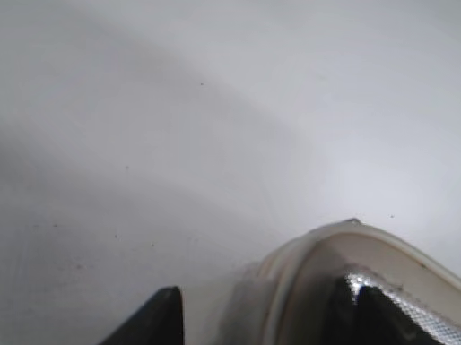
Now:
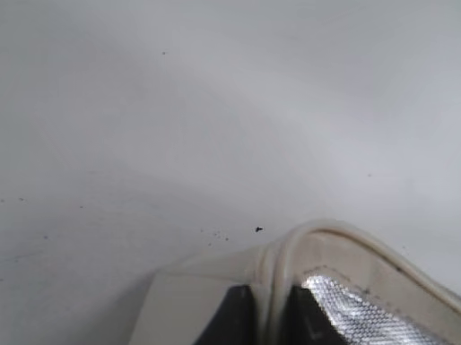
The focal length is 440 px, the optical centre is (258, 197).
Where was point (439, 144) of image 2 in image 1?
[439, 187]
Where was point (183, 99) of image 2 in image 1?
[205, 131]
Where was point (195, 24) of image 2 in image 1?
[218, 59]
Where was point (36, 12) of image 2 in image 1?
[63, 37]
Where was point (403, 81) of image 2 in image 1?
[407, 124]
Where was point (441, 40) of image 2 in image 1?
[441, 88]
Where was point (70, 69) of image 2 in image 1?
[96, 96]
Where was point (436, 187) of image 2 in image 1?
[437, 228]
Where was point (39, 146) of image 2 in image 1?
[62, 173]
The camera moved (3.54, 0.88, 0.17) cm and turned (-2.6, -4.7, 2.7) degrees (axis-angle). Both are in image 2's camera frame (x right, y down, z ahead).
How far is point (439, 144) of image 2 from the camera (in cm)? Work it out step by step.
In image 1: (439, 187)
Lens distortion: small
Corrected for the turn = (439, 187) rotated by (2.6, 4.7, -2.7) degrees = (482, 156)
Parallax in x = 482 - 439 = 43 px
Pixels from centre = 482 - 258 = 224 px
Depth = (focal length * move right - pixels from centre * move ahead) / parallax = (440 * 3.54 - 224 * 0.17) / 43 = (1557.6 - 38.08) / 43 = 1519.52 / 43 = 35.3 cm
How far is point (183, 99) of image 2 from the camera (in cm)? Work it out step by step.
In image 1: (205, 131)
Lens distortion: small
Corrected for the turn = (205, 131) rotated by (2.6, 4.7, -2.7) degrees = (238, 113)
Parallax in x = 238 - 183 = 55 px
Pixels from centre = 238 - 258 = -20 px
Depth = (focal length * move right - pixels from centre * move ahead) / parallax = (440 * 3.54 - (-20) * 0.17) / 55 = (1557.6 - (-3.4)) / 55 = 1561 / 55 = 28.4 cm
